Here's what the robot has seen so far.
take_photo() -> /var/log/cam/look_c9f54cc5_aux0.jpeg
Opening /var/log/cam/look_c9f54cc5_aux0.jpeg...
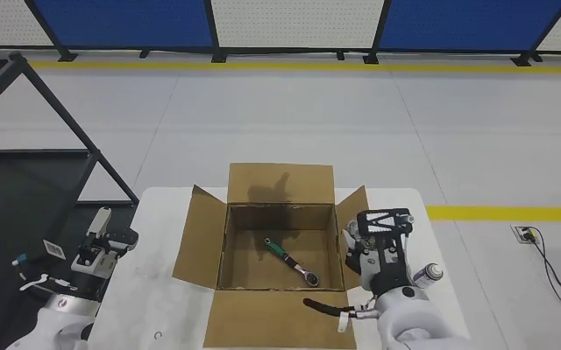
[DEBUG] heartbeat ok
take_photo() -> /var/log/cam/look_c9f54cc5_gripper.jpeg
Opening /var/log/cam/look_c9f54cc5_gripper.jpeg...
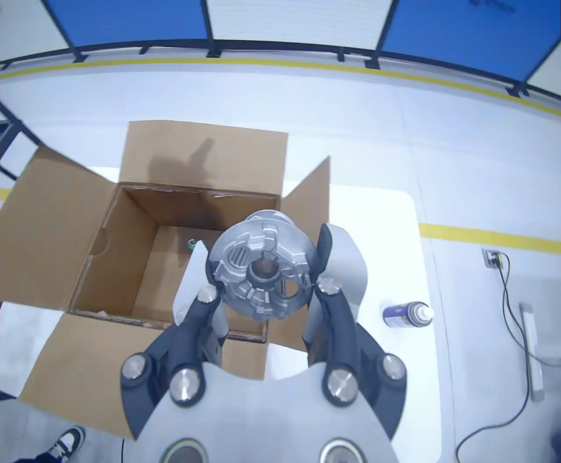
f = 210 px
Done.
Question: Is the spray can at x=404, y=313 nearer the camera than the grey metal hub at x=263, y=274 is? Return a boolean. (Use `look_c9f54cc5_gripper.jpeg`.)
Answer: False

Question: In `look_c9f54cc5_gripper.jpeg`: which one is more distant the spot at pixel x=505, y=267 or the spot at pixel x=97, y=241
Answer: The spot at pixel x=505, y=267

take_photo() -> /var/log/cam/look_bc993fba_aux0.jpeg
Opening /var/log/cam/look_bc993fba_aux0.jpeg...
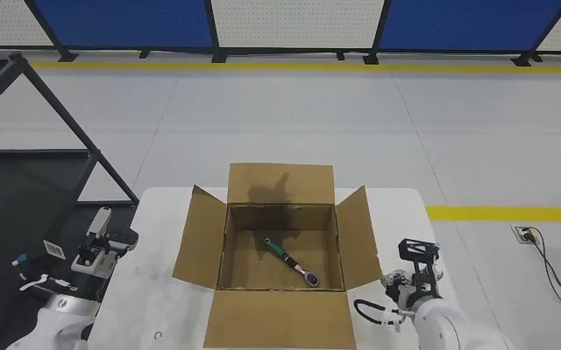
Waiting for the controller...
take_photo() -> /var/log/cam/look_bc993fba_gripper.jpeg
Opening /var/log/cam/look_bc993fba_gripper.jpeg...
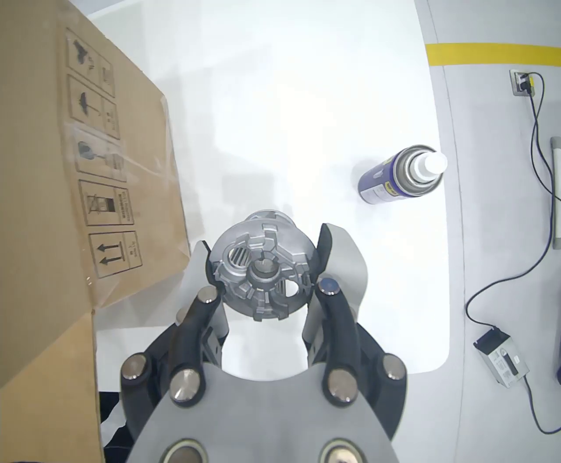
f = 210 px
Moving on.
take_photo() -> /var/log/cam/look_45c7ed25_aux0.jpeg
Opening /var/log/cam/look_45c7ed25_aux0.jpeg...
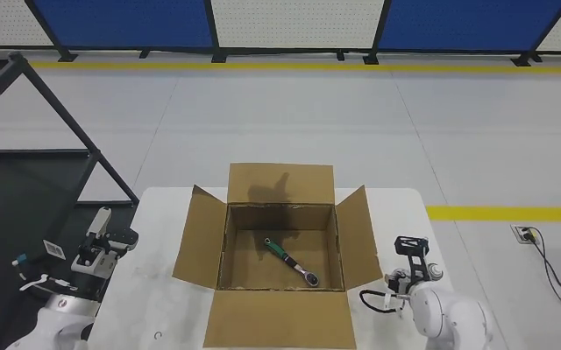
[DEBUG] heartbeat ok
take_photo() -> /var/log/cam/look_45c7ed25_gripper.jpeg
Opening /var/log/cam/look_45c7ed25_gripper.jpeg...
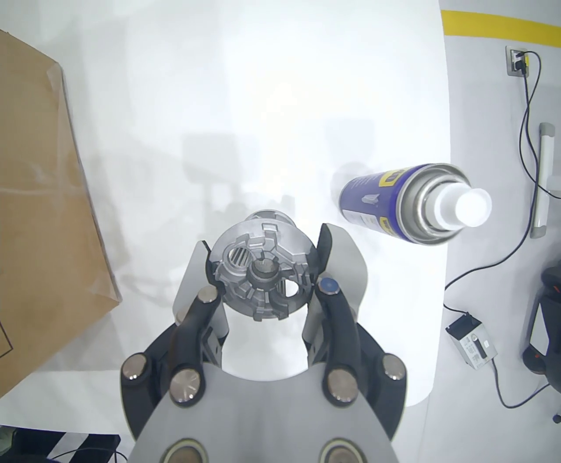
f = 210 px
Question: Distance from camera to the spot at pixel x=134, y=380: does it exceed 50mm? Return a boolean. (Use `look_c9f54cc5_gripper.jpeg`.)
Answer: True

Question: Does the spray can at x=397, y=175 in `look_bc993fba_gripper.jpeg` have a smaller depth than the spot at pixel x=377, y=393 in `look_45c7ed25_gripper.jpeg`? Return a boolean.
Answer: False

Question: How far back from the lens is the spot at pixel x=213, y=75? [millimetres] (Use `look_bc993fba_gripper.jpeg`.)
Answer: Approximately 269mm

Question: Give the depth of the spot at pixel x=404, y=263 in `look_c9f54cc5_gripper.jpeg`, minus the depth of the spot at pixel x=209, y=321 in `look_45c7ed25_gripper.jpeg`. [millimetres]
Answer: 405mm

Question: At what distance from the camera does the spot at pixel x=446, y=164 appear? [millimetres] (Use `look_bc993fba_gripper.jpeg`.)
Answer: Approximately 162mm

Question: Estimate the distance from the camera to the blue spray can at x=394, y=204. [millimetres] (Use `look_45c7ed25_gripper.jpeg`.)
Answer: Approximately 121mm

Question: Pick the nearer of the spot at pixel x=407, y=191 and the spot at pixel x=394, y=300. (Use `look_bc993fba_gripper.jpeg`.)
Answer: The spot at pixel x=407, y=191

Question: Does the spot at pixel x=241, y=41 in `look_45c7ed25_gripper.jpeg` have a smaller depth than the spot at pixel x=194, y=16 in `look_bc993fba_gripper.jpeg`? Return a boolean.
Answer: True

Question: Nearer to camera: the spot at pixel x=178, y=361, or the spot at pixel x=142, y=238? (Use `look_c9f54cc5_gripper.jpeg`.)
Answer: The spot at pixel x=178, y=361

